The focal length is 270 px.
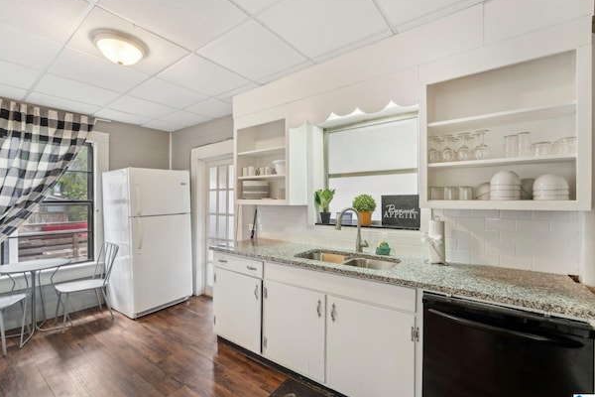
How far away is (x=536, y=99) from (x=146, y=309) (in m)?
4.22

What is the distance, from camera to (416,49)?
77.2 inches

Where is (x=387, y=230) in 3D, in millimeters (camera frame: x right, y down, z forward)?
(747, 268, 2296)

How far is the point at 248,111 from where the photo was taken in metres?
2.96

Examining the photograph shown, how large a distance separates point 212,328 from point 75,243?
2.22 m

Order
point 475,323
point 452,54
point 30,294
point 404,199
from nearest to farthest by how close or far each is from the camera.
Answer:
point 475,323 < point 452,54 < point 404,199 < point 30,294

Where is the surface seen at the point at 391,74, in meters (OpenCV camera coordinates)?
(0.71, -0.93, 2.07)

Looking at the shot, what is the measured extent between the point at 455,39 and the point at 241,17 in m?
1.41

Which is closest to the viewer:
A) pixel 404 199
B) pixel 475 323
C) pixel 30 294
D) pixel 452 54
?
pixel 475 323

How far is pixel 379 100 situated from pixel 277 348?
2.13 metres

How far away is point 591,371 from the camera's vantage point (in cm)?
119

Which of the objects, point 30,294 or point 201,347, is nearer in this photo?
point 201,347

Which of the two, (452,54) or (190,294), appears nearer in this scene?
(452,54)

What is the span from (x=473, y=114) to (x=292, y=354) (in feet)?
7.19

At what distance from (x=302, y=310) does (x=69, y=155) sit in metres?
3.40

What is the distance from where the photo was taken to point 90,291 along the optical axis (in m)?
3.66

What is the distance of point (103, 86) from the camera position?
2.72 meters

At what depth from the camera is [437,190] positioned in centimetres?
190

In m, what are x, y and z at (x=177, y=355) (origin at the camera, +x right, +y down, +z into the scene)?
(-1.11, 1.44, 2.51)

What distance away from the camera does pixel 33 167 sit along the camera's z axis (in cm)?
302

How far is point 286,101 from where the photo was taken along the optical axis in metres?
2.66

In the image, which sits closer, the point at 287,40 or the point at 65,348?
the point at 287,40

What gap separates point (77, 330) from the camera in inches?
118
